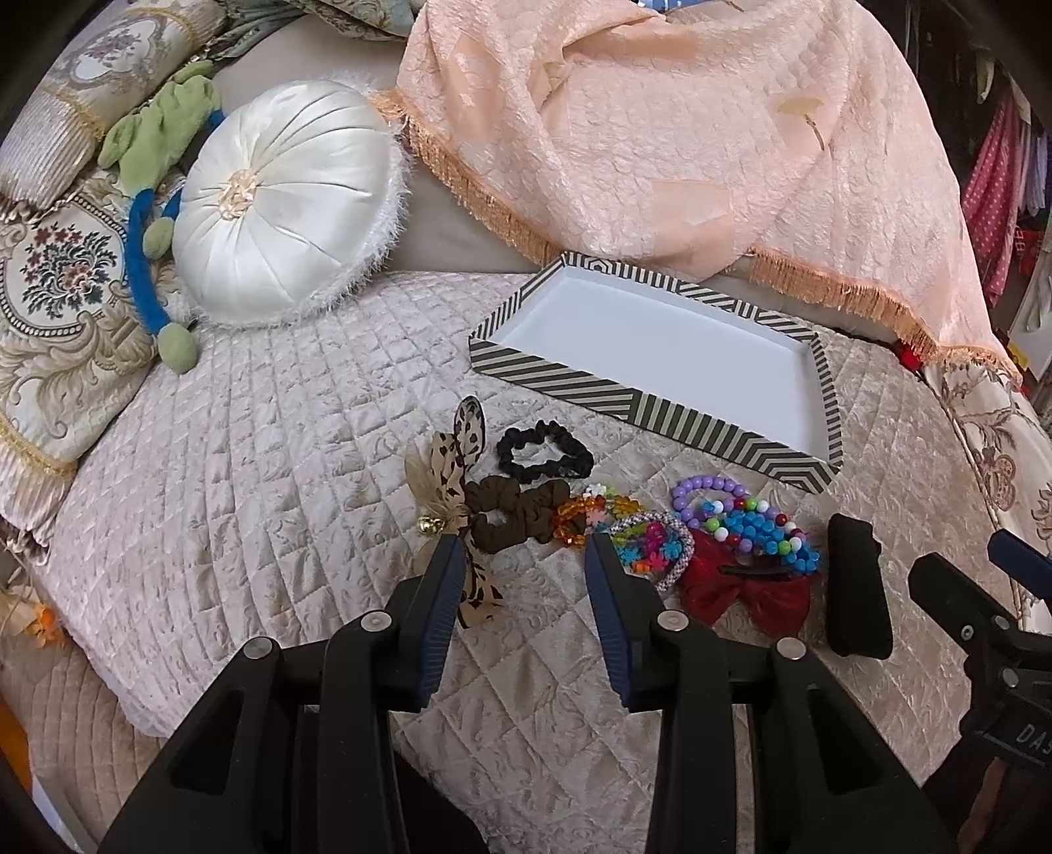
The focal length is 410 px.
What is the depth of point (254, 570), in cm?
22.4
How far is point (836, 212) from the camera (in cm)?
35.0
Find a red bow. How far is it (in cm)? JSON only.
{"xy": [780, 606], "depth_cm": 19.5}
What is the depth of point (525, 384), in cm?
34.4
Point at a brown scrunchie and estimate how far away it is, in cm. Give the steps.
Location: (531, 511)
Edge pixels: (472, 518), (569, 499)
Span in pixels = sqrt((569 - 472)**2 + (518 - 499)**2) = 99 px
True span ~ 6.2 cm
Distance = focal length * true span / span in pixels = 410 * 6.2 / 99 = 25.7 cm
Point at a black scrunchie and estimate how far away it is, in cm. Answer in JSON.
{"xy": [575, 464], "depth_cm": 26.9}
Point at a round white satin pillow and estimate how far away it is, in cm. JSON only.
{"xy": [294, 191], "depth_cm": 35.2}
